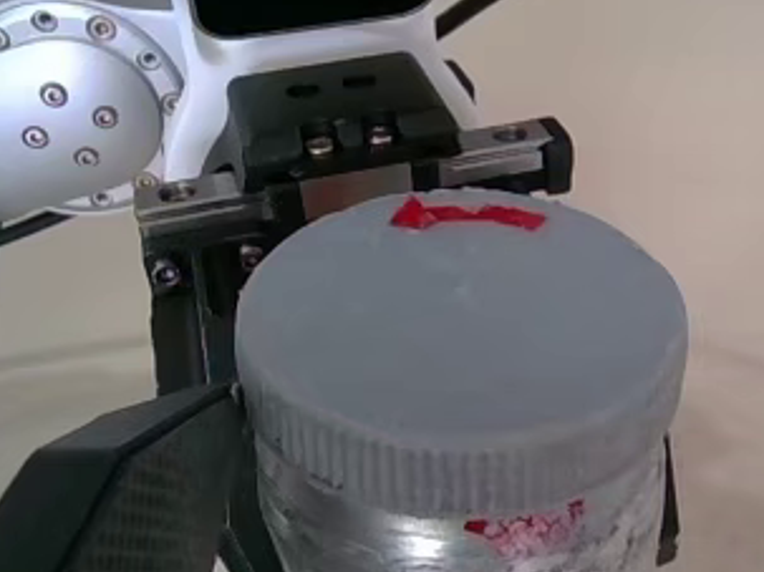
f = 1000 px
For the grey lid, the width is 4.4cm.
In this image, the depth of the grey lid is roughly 9.6cm.
